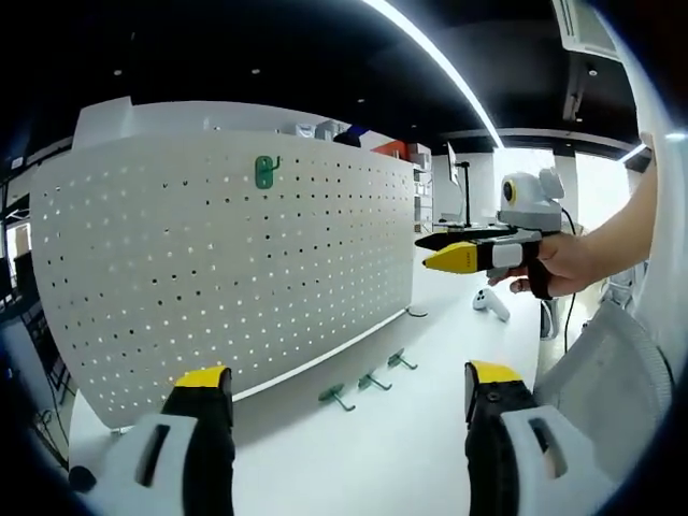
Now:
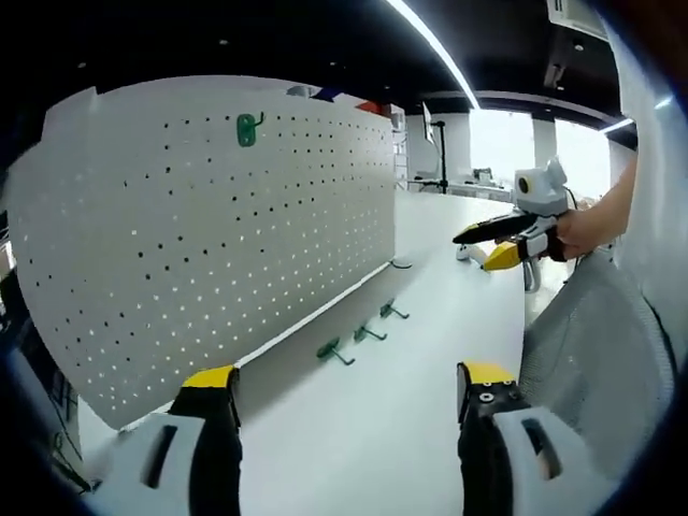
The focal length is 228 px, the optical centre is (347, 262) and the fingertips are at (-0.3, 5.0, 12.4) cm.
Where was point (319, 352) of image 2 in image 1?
[321, 395]
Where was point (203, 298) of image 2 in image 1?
[212, 330]
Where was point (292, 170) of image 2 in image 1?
[309, 214]
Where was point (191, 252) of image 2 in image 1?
[204, 286]
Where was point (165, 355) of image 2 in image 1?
[168, 375]
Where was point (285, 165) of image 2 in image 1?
[302, 208]
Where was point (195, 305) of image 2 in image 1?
[203, 336]
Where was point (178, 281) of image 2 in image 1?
[189, 311]
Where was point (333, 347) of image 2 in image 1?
[336, 392]
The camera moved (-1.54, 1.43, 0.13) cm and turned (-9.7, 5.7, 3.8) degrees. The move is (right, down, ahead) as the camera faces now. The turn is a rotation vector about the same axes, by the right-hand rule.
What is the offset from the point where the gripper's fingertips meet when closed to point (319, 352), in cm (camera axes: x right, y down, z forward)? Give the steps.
Same point in image 1: (321, 395)
Lens distortion: too large to triangulate
Estimated depth ≈ 30.9 cm
Right of the camera ≈ -3.9 cm
Down from the camera ≈ 12.9 cm
From the fingertips = (right, down, depth) − fingertips = (-3.9, 12.9, 30.9) − (-0.3, 5.0, 12.4) = (-3.6, 7.9, 18.5) cm
Between the fingers? no
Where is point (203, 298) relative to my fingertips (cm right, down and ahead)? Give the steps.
Same point in image 1: (212, 330)
Lens distortion: significant, but it mostly cancels in the depth
Without the rotation = (212, 330) rotated by (9.7, -5.7, -3.8) degrees = (189, 302)
Parallax in x = 189 − 203 = -14 px
Pixels from centre = 189 − 347 = -158 px
Depth = (focal length × move right − pixels from centre × move ahead) / parallax = (228 × (-1.54) − (-158) × 0.13) / (-14) = (-351.12 − (-20.54)) / (-14) = -330.58 / (-14) = 23.6 cm
Right of the camera ≈ -17.5 cm
Down from the camera ≈ 4.4 cm
From the fingertips = (right, down, depth) − fingertips = (-17.5, 4.4, 23.6) − (-0.3, 5.0, 12.4) = (-17.2, -0.6, 11.2) cm
Between the fingers? no
